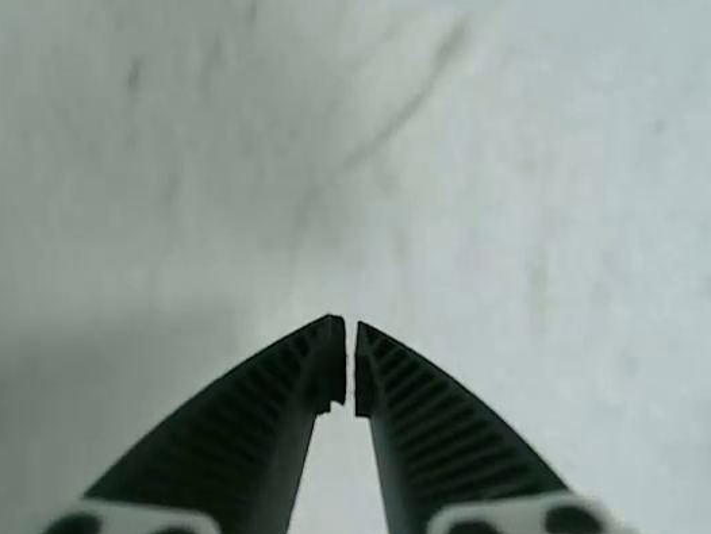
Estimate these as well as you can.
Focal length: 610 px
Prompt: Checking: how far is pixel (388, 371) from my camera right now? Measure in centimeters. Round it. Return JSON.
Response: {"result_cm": 11}

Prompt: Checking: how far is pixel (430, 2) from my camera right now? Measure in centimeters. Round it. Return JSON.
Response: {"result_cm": 16}

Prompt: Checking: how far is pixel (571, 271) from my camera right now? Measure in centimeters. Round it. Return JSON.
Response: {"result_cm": 16}

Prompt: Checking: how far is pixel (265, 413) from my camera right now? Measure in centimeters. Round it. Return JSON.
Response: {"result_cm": 10}

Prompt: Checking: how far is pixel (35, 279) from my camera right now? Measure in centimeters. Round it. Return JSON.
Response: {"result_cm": 16}

